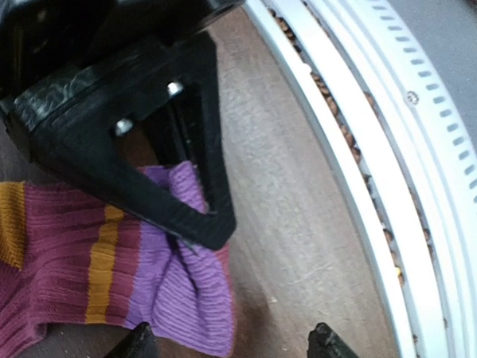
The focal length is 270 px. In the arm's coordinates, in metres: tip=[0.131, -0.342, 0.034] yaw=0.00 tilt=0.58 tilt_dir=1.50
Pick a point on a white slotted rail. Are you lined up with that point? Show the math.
White slotted rail: at (414, 159)
Spot straight below the gripper: (230, 325)
Gap right in the picture ≈ 0.116 m
Gap up in the picture ≈ 0.085 m
Picture right, in the arm's axes = (cos(yaw), sin(yaw)) = (cos(0.00), sin(0.00)) = (1.000, 0.000)
Picture up, in the arm's axes = (-sin(yaw), cos(yaw)) = (0.000, 1.000)
Move = gap right × picture right + gap up × picture up = 0.116 × (1.000, 0.000) + 0.085 × (0.000, 1.000) = (0.116, 0.085) m
Goal = tip + move = (0.131, -0.342) + (0.116, 0.085) = (0.247, -0.257) m
Length of the move = √(0.116² + 0.085²) = 0.144 m
Lined up (within 0.02 m)? 0.144 ≥ 0.02, so no
